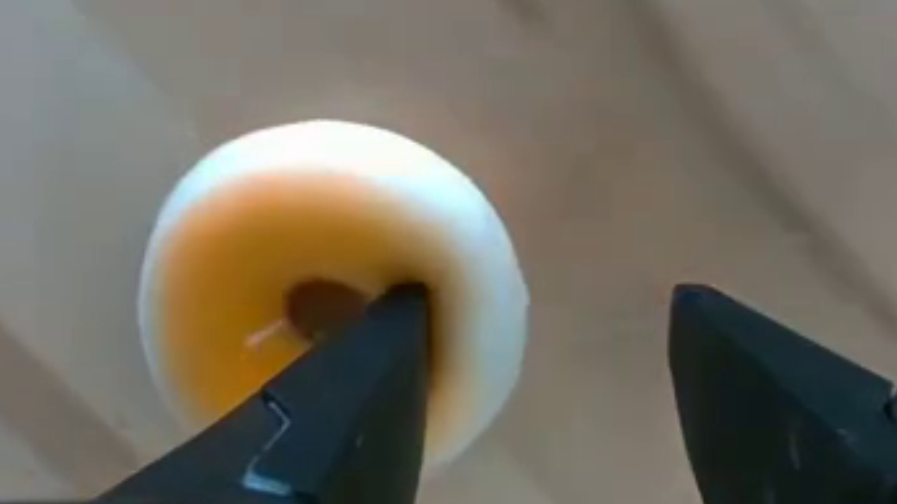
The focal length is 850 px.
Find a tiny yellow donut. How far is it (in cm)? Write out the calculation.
Location: (319, 213)
Edge pixels: (145, 253), (525, 317)
Size in pixels = √((525 − 145)² + (317 − 253)²) = 385 px
True size ≈ 4.8 cm
Distance from the camera = focal length × true size ÷ size in pixels = 850 × 4.8 ÷ 385 = 10.6 cm
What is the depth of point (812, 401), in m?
0.073
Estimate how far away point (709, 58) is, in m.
0.106
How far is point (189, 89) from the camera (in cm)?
11.3
